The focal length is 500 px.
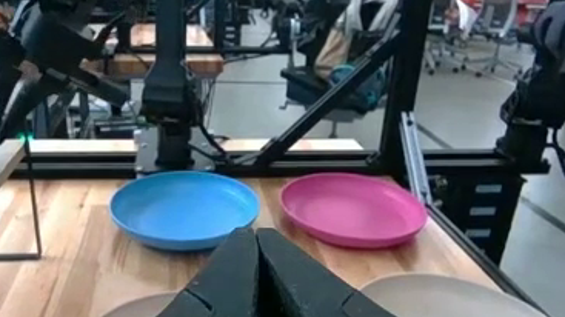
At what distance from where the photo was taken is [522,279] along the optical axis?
217.6cm

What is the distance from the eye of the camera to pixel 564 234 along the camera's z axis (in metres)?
2.56

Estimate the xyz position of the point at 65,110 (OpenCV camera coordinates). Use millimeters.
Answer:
(-985, -221, 2154)

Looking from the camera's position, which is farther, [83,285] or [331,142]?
[331,142]

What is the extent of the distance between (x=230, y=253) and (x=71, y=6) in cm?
40.1

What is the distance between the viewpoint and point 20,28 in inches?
15.80

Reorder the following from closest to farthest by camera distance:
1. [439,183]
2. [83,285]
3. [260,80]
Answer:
[83,285] < [439,183] < [260,80]

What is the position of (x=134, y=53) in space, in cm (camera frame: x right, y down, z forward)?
(-53.0, -37.7, 173.2)

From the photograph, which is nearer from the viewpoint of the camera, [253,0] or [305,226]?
[305,226]

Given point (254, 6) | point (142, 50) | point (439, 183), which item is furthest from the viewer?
point (254, 6)

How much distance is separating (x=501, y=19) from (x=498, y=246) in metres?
5.14

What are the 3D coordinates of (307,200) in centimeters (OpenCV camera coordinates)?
(3.3, 6.2, 74.1)

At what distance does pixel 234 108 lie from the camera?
343.6cm

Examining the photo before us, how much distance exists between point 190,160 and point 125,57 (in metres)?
1.02

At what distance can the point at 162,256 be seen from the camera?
584 mm

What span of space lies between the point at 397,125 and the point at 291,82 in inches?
75.68

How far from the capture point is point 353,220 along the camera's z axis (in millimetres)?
702

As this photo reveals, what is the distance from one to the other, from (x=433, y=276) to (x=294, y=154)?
36.2 cm

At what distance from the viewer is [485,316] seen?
1.767ft

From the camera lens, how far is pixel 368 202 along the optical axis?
2.481 feet

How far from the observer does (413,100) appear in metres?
0.82

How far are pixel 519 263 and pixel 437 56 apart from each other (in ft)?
10.83

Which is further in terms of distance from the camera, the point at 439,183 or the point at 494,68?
the point at 494,68
